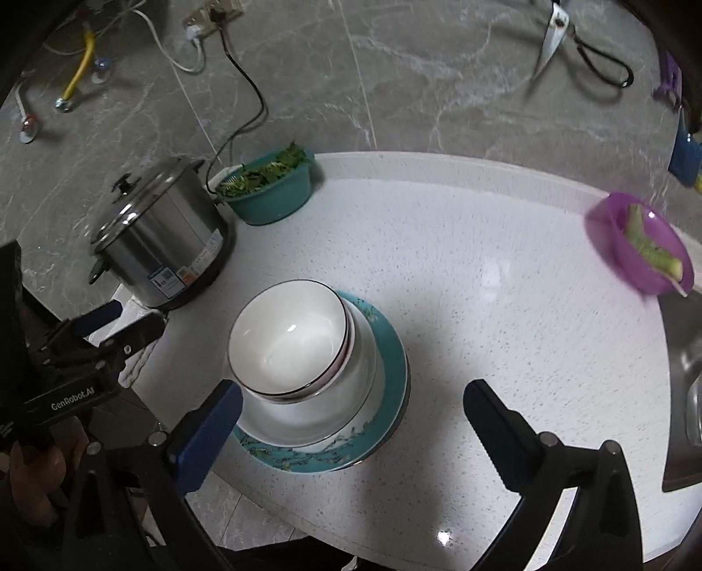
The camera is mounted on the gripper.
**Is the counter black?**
No, it's white.

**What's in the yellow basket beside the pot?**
The basket is green; it holds leafy greens.

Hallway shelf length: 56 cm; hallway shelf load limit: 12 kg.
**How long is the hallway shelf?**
The hallway shelf is 56 cm long.

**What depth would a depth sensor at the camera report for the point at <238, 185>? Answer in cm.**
48.9 cm

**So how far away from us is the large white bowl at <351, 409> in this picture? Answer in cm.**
21.1 cm

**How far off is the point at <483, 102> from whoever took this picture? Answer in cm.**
31.0 cm

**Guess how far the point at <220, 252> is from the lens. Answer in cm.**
43.5 cm

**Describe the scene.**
A white speckled kitchen counter holds a stack of white bowls on a teal-rimmed plate, with a silver pot and a green basket of leafy greens behind it. A purple bowl with a piece of vegetable sits on the right near a metal sink, and scissors hang on the grey marbled wall. Dark gripper jaws reach in from the bottom, and another gripper is visible on the left.

